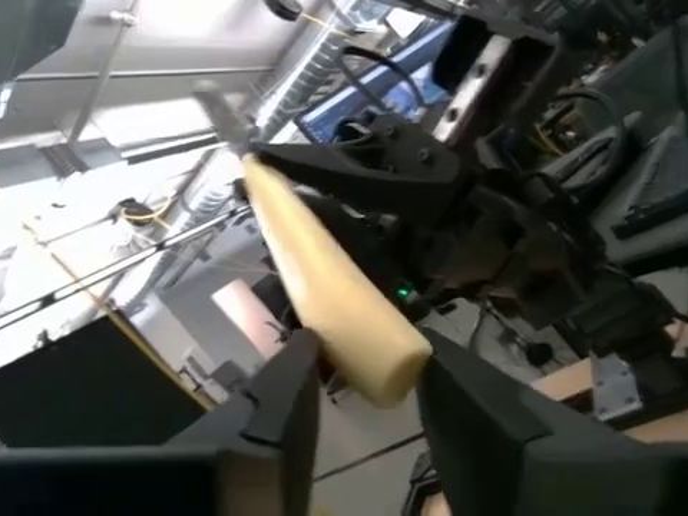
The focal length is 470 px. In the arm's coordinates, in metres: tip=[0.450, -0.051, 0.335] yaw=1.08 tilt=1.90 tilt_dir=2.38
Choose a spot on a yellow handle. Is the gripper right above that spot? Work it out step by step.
Yellow handle: at (380, 360)
Where the gripper would land: (361, 344)
Offset right in the picture ~ 0.000 m
Offset up in the picture ~ -0.018 m
Picture right, in the arm's axes = (cos(yaw), sin(yaw)) = (cos(1.08), sin(1.08)) = (0.471, 0.882)
Picture up, in the arm's axes = (-sin(yaw), cos(yaw)) = (-0.882, 0.471)
Move = offset right * picture right + offset up * picture up = 0.000 * (0.471, 0.882) + (-0.018) * (-0.882, 0.471) = (0.016, -0.008) m
Target = tip + move = (0.450, -0.051) + (0.016, -0.008) = (0.466, -0.059) m
Length of the move = sqrt(0.016**2 + (-0.008)**2) = 0.018 m
Lined up (within 0.02 m)? 0.018 < 0.02, so yes
